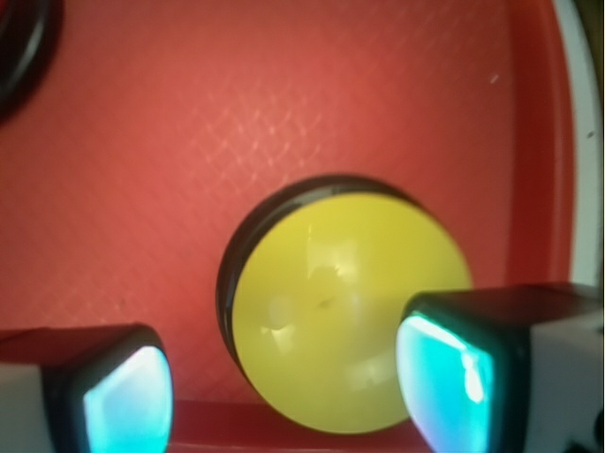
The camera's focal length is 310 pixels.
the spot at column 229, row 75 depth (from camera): 4.6 in
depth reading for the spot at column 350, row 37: 4.6 in
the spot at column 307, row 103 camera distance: 4.7 in
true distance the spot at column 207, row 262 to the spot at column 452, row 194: 3.9 in
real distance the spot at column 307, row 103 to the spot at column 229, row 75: 1.2 in
